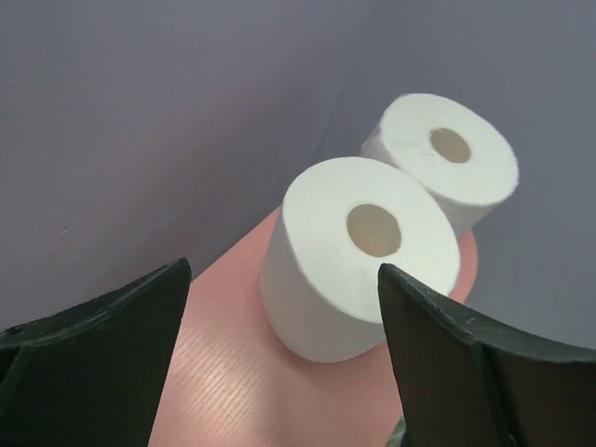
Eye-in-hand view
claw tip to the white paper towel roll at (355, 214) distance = 8.7 centimetres
